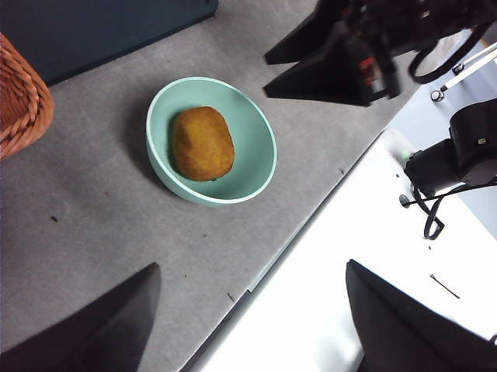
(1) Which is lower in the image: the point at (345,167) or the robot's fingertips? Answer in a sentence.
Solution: In the image, the robot's fingertips appear lower than the point at (345,167).
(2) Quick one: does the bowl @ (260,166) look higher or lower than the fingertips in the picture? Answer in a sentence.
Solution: The bowl @ (260,166) is higher in the picture.
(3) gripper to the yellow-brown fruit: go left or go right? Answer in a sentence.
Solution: It's left for the yellow-brown fruit.
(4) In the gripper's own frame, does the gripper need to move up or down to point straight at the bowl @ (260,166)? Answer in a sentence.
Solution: Move down.
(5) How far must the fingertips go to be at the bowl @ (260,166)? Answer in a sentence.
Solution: That's about 8.7 inches.
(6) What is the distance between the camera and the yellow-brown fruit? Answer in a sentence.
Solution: It's 12.1 inches away.
